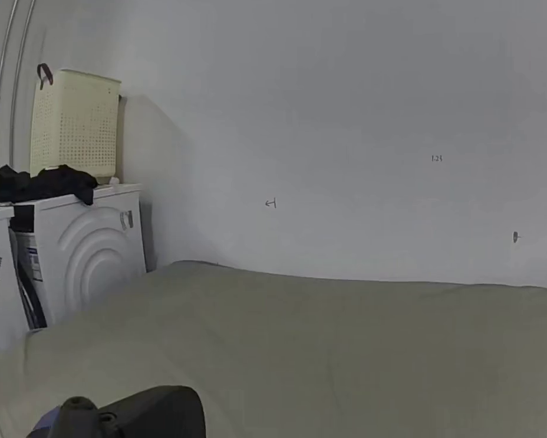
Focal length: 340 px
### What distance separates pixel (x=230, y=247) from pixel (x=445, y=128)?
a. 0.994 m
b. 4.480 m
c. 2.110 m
a. 0.994 m

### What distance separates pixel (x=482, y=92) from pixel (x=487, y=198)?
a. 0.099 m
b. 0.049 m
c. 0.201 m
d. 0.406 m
d. 0.406 m

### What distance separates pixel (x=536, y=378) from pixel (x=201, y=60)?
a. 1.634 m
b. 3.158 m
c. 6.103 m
a. 1.634 m

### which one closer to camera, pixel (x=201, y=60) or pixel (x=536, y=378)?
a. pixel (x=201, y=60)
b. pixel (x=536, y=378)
b. pixel (x=536, y=378)

